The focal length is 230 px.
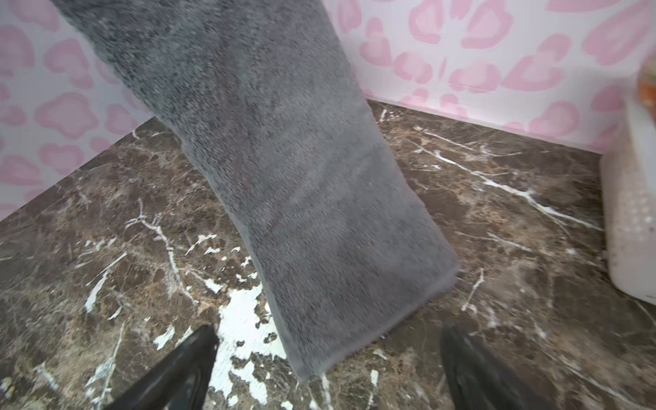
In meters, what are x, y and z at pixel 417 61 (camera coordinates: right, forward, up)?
(0.168, 0.421, 0.247)

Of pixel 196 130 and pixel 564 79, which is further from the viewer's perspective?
pixel 564 79

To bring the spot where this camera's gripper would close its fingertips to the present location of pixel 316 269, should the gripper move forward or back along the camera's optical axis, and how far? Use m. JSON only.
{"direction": "forward", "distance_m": 0.126}

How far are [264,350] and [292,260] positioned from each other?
103 millimetres

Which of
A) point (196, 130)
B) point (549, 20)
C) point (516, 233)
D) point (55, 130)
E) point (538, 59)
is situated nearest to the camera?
point (196, 130)

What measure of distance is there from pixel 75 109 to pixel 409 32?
2.210ft

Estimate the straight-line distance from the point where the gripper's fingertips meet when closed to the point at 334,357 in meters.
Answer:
0.154

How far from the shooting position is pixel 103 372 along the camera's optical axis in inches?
9.76

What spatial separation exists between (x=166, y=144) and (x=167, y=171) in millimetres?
83

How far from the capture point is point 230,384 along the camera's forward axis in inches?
9.04

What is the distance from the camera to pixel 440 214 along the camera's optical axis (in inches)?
12.24

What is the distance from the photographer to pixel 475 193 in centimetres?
32.2

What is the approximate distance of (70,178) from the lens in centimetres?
44.1

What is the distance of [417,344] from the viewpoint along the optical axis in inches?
9.10

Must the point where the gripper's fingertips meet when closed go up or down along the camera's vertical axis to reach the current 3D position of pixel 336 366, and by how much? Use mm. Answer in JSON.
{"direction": "down", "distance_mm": 100}

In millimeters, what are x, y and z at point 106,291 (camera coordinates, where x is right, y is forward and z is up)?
(-288, 301, -106)

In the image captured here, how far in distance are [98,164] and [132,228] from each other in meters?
0.211

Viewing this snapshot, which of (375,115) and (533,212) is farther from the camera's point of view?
(375,115)

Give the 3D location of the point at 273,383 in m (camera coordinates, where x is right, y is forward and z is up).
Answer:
(-0.052, 0.226, -0.164)

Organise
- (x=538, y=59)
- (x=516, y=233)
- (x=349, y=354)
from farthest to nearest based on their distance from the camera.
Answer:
(x=538, y=59), (x=516, y=233), (x=349, y=354)

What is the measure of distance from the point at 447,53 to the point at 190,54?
40.2 centimetres

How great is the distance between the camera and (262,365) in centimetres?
23.6

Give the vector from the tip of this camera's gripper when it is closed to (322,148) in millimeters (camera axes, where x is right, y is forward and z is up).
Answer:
(-2, 129, 103)

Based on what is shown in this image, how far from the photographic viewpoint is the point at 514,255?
0.270m

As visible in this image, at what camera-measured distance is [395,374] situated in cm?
22.0

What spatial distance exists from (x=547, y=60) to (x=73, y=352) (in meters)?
0.707

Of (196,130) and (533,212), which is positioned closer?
(196,130)
